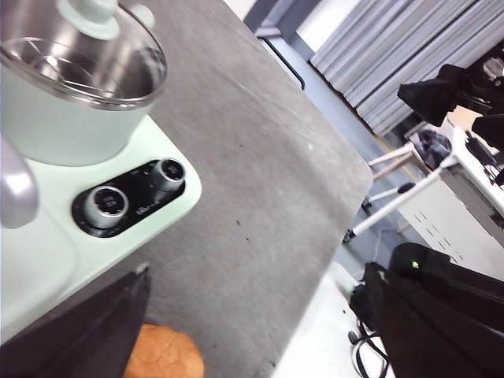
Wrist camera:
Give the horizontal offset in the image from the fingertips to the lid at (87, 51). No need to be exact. Left by 17 centimeters
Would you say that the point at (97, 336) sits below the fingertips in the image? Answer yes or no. Yes
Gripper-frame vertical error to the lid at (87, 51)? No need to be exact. Up by 7 centimeters
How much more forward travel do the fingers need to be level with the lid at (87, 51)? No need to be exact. ~28 centimeters
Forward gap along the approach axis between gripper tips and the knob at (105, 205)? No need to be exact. ~18 centimeters
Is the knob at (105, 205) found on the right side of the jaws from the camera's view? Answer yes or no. No
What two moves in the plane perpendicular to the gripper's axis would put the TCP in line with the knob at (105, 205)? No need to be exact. Left by 13 centimeters; down by 5 centimeters
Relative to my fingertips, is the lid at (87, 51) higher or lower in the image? Higher
